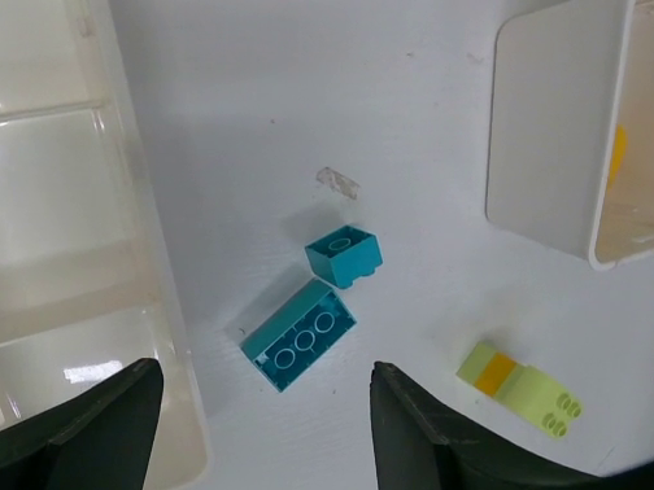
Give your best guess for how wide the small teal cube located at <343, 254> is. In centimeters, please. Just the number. 4.1
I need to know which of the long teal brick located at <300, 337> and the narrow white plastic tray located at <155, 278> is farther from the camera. long teal brick
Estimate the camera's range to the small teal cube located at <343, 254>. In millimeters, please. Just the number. 283
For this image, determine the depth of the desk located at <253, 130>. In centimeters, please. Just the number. 27.0
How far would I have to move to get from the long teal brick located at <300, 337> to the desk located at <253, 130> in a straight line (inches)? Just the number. 4.7
